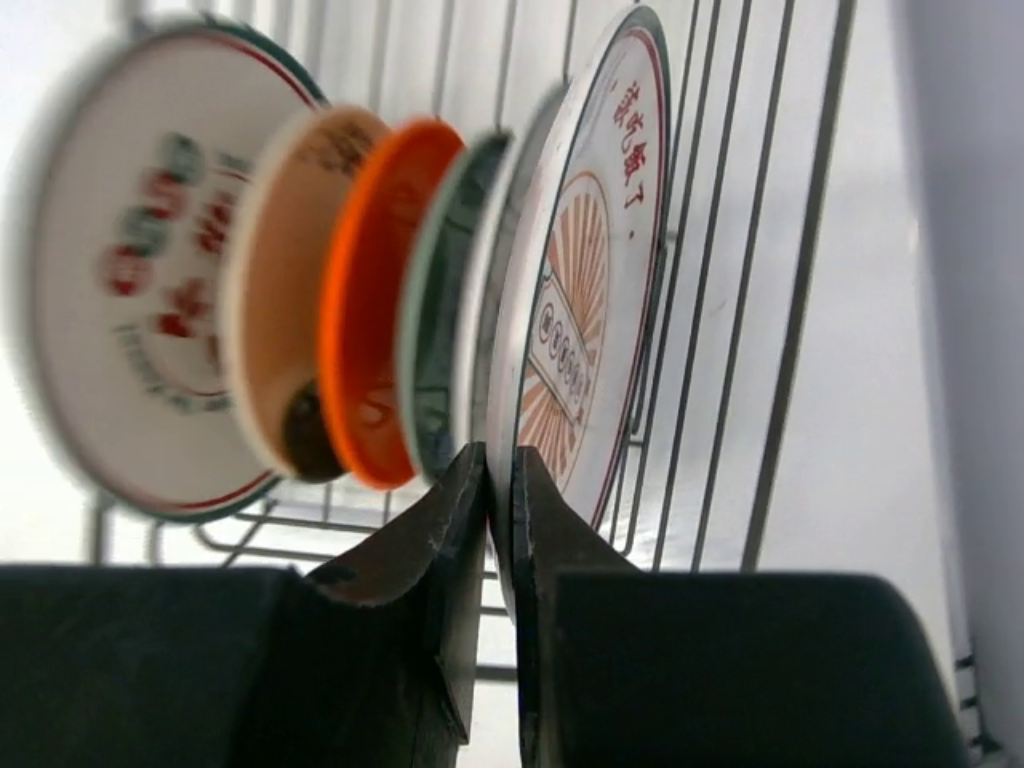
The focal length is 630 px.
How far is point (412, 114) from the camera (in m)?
0.322
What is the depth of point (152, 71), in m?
0.186
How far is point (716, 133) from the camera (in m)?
0.340
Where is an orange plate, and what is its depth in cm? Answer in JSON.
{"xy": [389, 196], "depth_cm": 21.1}
